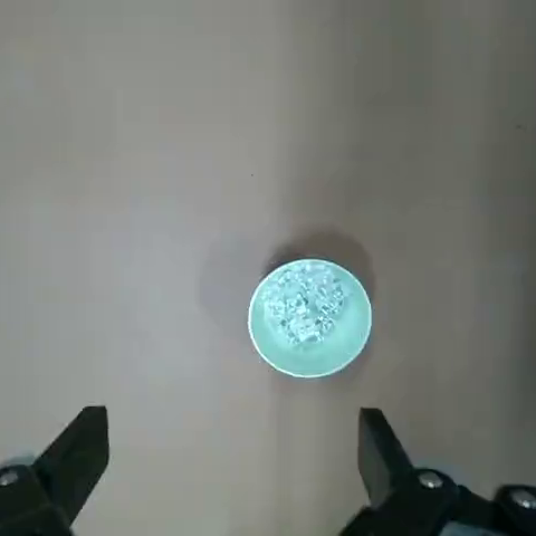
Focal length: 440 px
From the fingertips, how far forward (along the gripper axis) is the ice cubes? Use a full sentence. The forward offset of the ice cubes from the gripper's fingertips along the gripper's pointing direction is 0.353 m.
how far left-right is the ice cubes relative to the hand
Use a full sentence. The sideways correction needed to align the end effector with the ice cubes is 0.054 m right.
